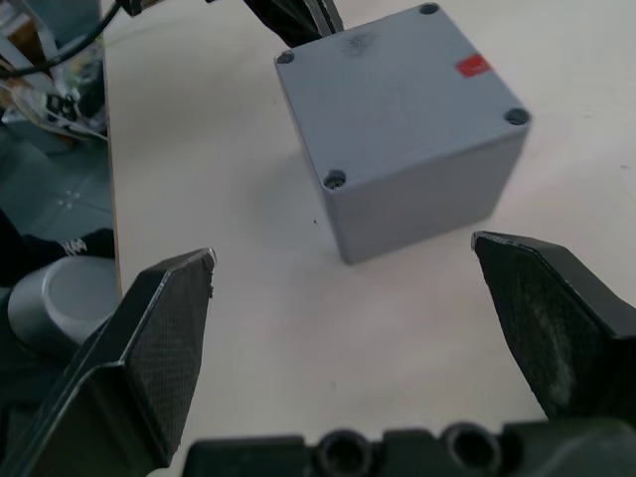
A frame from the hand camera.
The box measures 7 centimetres across.
The distance separating the box seen at (x=411, y=128) and the screw seen at (x=285, y=57) is roughly 6 centimetres.
